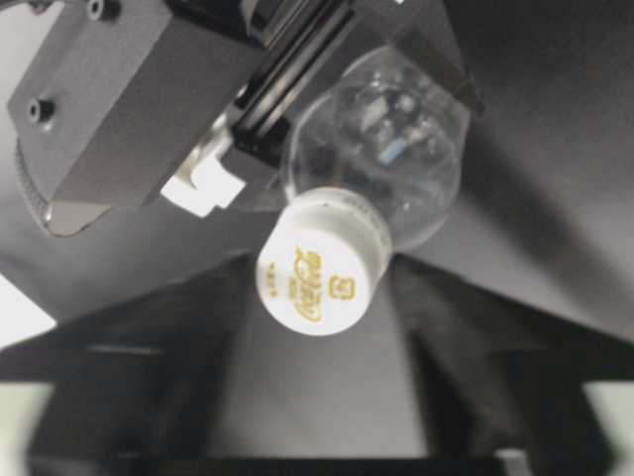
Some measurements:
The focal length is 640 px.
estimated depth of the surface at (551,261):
0.347 m.
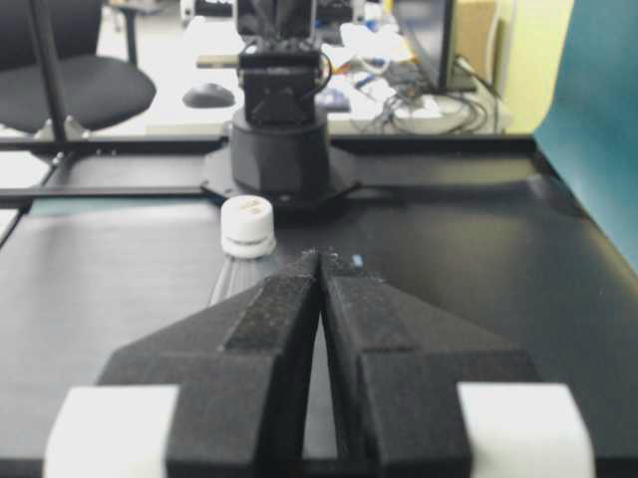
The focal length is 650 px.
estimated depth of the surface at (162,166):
0.921 m.
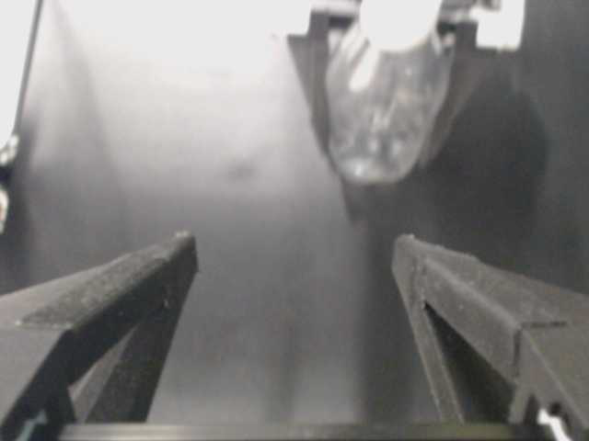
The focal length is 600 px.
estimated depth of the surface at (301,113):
0.450 m.
